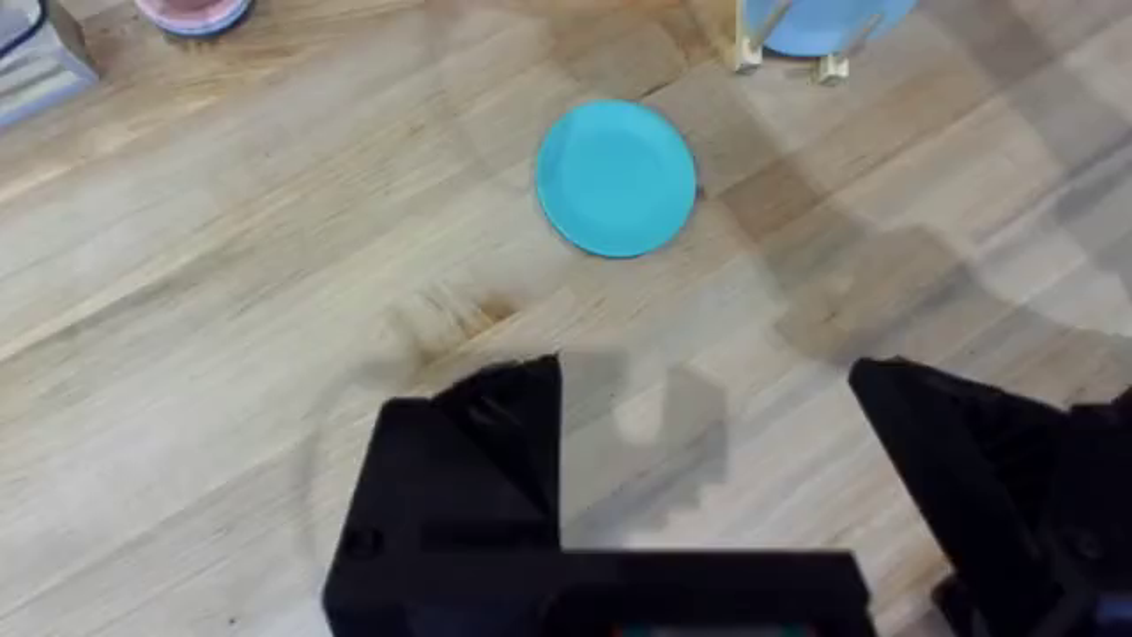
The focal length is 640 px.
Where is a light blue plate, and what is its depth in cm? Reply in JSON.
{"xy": [614, 168], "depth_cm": 46.0}
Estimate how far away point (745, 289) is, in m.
0.465
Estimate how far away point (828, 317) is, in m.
0.470
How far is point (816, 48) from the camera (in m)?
0.476
